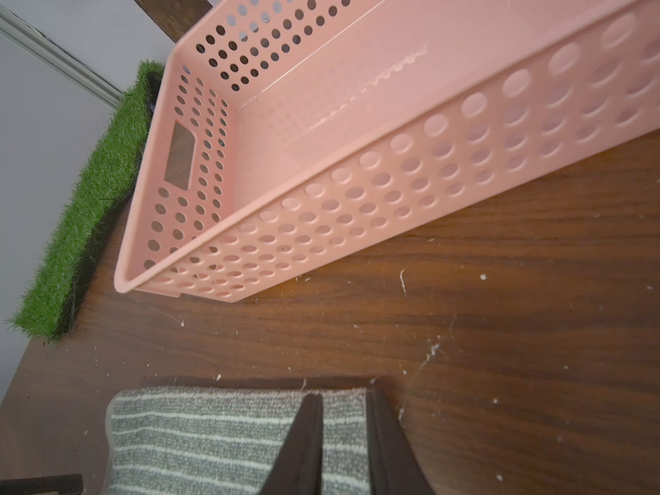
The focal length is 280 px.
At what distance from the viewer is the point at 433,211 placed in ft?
0.528

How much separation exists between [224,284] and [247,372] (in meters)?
0.065

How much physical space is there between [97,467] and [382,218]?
35.0 cm

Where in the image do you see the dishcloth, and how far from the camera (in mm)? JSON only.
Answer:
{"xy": [204, 441], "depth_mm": 197}

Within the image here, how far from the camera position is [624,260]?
0.396ft

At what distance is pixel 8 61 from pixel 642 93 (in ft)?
3.086

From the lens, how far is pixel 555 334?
125 mm

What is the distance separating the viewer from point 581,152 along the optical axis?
0.135 m

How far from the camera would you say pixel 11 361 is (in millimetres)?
503

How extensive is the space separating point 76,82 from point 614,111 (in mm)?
931

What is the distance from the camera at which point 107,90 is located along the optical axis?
25.75 inches

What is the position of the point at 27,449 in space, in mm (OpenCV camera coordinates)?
(-400, 248, 365)

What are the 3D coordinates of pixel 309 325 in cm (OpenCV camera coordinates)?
(-1.4, 5.1, 19.4)

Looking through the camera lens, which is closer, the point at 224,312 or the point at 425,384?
the point at 425,384

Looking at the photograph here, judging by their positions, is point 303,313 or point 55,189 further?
point 55,189

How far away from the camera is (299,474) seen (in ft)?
0.200

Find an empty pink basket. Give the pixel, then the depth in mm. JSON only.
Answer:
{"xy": [355, 194], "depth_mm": 140}

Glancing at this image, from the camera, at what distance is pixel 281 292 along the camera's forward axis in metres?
0.218

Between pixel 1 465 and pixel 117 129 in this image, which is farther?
pixel 117 129
